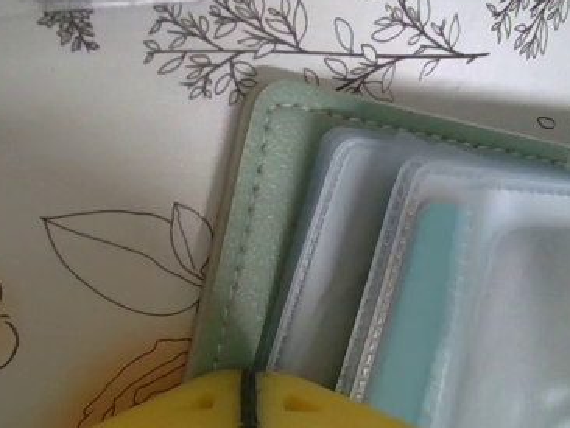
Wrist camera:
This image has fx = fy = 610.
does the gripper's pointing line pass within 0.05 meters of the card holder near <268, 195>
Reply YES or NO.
YES

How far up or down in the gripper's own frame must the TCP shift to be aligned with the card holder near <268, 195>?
up: 0.032 meters

